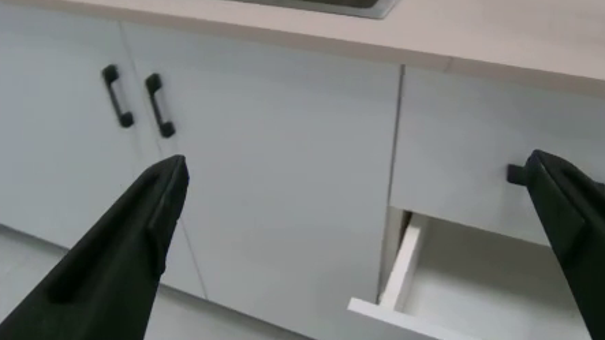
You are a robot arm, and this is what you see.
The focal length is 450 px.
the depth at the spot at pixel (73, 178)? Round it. 34 inches
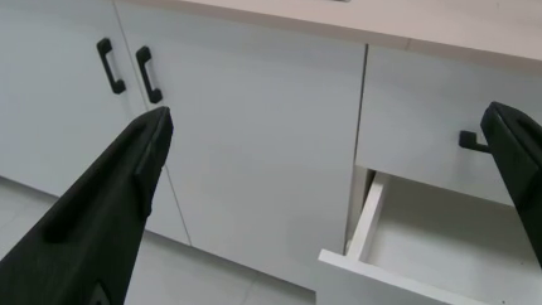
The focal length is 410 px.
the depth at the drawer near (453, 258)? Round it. 27 inches
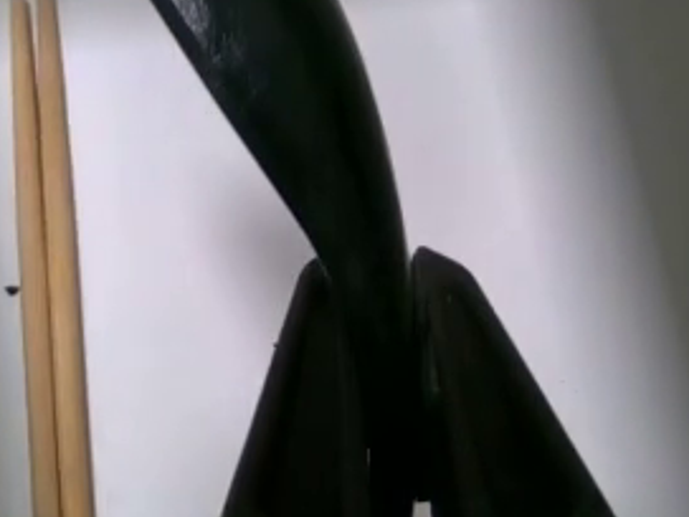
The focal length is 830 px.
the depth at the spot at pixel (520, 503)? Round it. 3 inches
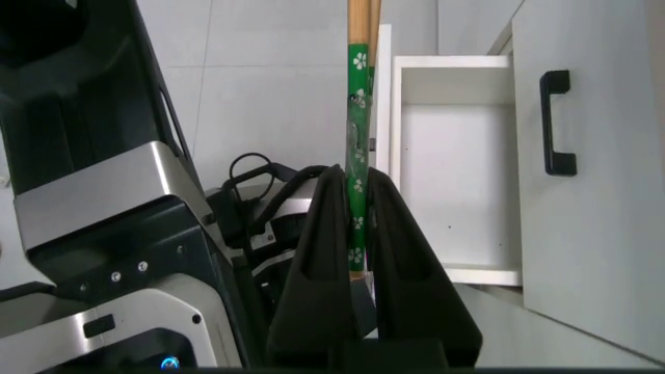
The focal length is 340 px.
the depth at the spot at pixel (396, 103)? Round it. 18 inches
